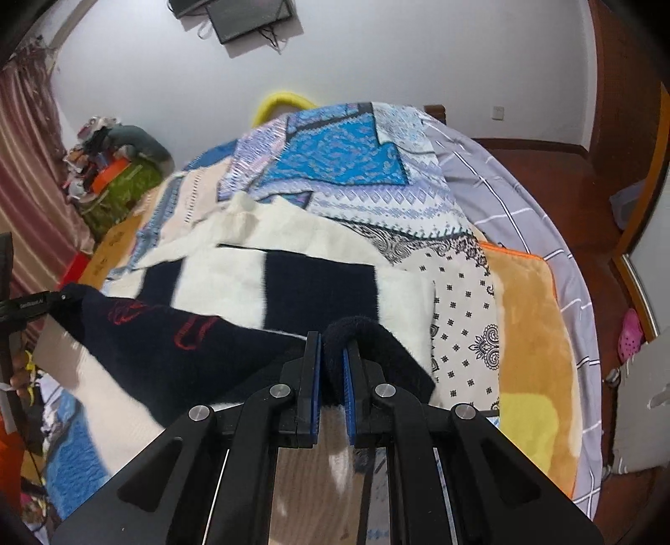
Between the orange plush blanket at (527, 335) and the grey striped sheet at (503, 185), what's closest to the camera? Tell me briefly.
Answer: The orange plush blanket is closer.
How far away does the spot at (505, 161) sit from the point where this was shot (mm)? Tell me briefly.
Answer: It's roughly 1160 millimetres from the lens.
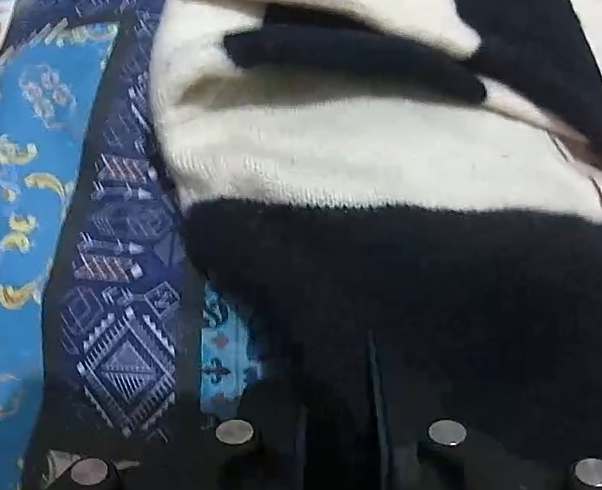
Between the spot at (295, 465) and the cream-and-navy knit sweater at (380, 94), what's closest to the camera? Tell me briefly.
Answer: The spot at (295, 465) is closer.
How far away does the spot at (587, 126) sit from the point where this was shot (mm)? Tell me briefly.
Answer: It's roughly 194 millimetres from the lens.
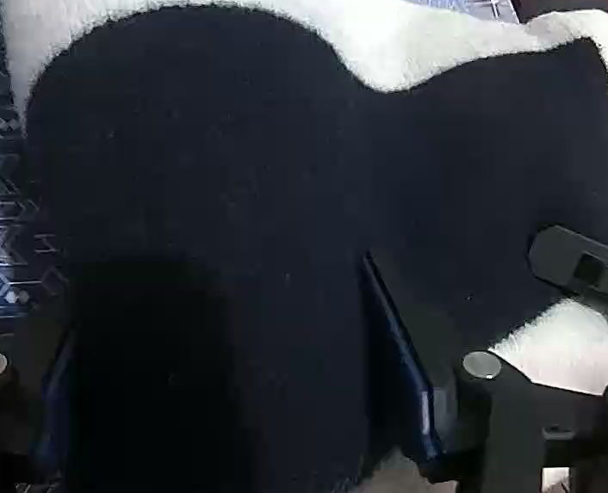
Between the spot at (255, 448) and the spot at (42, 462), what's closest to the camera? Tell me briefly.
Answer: The spot at (42, 462) is closer.
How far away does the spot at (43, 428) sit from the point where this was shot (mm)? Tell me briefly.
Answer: It's roughly 70 millimetres from the lens.
